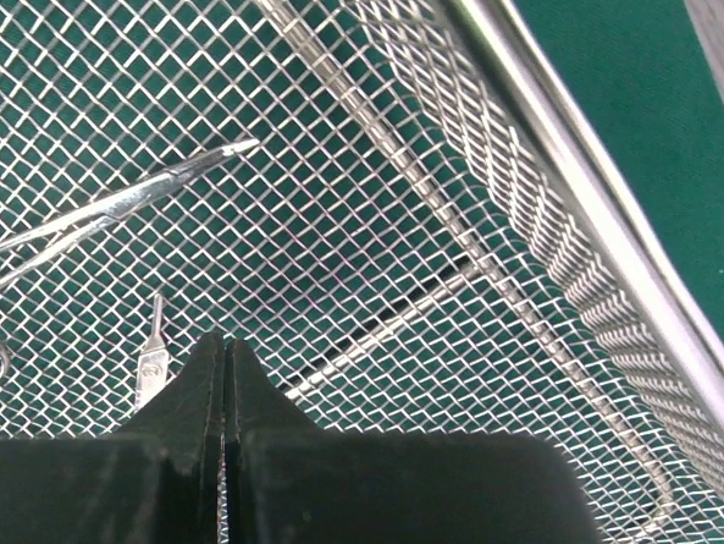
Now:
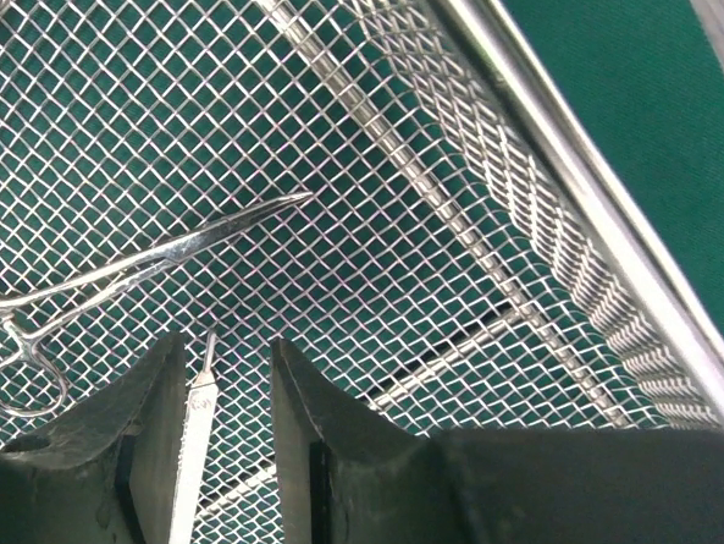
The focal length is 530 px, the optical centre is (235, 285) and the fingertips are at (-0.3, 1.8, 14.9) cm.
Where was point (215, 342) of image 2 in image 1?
[163, 305]
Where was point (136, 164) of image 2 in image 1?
[67, 112]
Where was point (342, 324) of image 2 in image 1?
[296, 282]
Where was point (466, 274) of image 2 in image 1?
[424, 228]
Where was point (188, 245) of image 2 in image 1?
[128, 200]
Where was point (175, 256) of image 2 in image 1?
[114, 212]
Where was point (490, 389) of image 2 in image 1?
[449, 346]
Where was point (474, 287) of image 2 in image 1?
[431, 241]
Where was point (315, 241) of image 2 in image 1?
[263, 196]
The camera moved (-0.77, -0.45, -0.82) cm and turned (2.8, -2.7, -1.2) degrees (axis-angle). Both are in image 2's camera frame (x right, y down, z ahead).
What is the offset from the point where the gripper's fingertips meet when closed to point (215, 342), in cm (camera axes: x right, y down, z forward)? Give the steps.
In image 1: (163, 305)
Lens distortion: small
With the camera's turn undone = (163, 305) rotated by (-2.8, 2.7, 1.2) degrees = (187, 330)
Shift in x = 187 − 215 = -28 px
Pixels from centre = 187 − 235 = -48 px
Depth = (focal length × move right − pixels from centre × move ahead) / shift = (530 × (-0.77) − (-48) × (-0.82)) / (-28) = (-408.1 − 39.36) / (-28) = -447.46 / (-28) = 16.0 cm
Right of the camera = (x − centre x) × depth / focal length = (215 − 235) × 16.0 / 530 = -0.6 cm
Down from the camera = (y − centre y) × depth / focal length = (342 − 285) × 16.0 / 530 = 1.7 cm
Offset = (right, down, depth) − fingertips = (-0.6, 1.7, 16.0) − (-0.3, 1.8, 14.9) = (-0.3, -0.1, 1.1) cm
Would the fingertips close on that exact spot? maybe
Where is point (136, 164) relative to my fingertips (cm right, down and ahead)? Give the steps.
In image 1: (67, 112)
Lens distortion: small
With the camera's turn undone = (67, 112) rotated by (-2.8, 2.7, 1.2) degrees = (100, 139)
Shift in x = 100 − 136 = -36 px
Pixels from centre = 100 − 235 = -135 px
Depth = (focal length × move right − pixels from centre × move ahead) / shift = (530 × (-0.77) − (-135) × (-0.82)) / (-36) = (-408.1 − 110.7) / (-36) = -518.8 / (-36) = 14.4 cm
Right of the camera = (x − centre x) × depth / focal length = (136 − 235) × 14.4 / 530 = -2.7 cm
Down from the camera = (y − centre y) × depth / focal length = (164 − 285) × 14.4 / 530 = -3.3 cm
Offset = (right, down, depth) − fingertips = (-2.7, -3.3, 14.4) − (-0.3, 1.8, 14.9) = (-2.4, -5.1, -0.5) cm
Would the fingertips close on that exact spot? no
